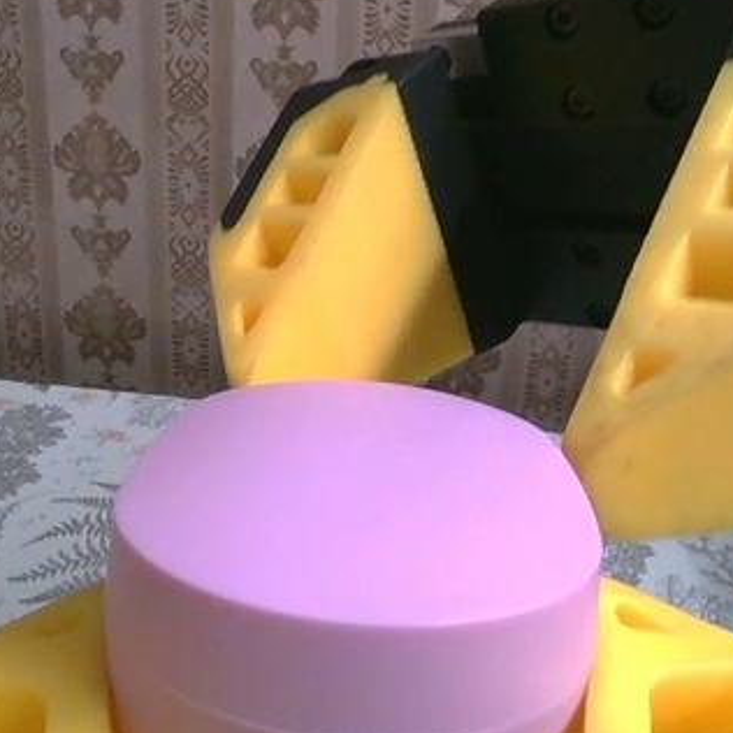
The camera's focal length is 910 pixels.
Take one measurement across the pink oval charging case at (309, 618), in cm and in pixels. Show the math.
Actual size ≈ 3.4 cm
Endpoints: (107, 618), (594, 618)
Size in the image = 594 - 107 = 487 px
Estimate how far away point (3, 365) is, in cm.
75.6
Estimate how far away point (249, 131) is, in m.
0.657
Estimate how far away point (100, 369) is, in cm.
74.5
